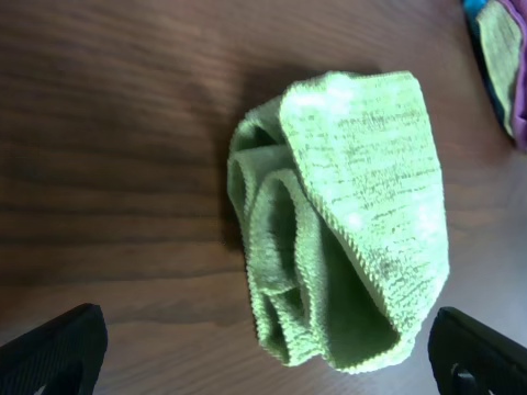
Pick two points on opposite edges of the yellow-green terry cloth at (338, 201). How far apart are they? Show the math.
Actual size ~ 11.9 cm
Opposite edges: (313, 80), (373, 369)
Apparent size = sqrt((373 - 313)**2 + (369 - 80)**2) = 295 px
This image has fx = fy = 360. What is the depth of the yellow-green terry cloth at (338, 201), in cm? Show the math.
Depth = focal length * actual size / apparent size = 360 * 11.9 / 295 = 14.5 cm
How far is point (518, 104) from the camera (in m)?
0.410
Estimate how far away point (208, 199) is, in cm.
15.6
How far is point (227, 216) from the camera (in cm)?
16.2
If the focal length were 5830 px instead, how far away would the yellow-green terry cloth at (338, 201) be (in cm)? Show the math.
Depth = focal length * actual size / apparent size = 5830 * 11.9 / 295 = 235.2 cm
